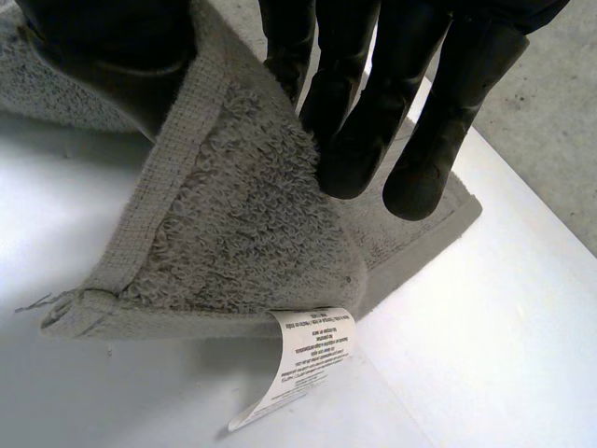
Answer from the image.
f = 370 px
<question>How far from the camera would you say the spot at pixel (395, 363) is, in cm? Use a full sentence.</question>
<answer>Seen from the camera, the spot at pixel (395, 363) lies at a depth of 19.6 cm.</answer>
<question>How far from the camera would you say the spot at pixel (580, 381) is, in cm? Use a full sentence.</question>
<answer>Seen from the camera, the spot at pixel (580, 381) lies at a depth of 29.4 cm.</answer>
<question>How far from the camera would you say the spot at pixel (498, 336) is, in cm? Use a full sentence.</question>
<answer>Seen from the camera, the spot at pixel (498, 336) lies at a depth of 26.4 cm.</answer>
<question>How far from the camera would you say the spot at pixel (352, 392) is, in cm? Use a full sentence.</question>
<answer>Seen from the camera, the spot at pixel (352, 392) lies at a depth of 17.0 cm.</answer>
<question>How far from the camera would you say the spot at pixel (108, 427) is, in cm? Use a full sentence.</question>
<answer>Seen from the camera, the spot at pixel (108, 427) lies at a depth of 11.7 cm.</answer>
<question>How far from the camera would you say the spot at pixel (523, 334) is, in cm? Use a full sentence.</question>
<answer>Seen from the camera, the spot at pixel (523, 334) lies at a depth of 28.5 cm.</answer>
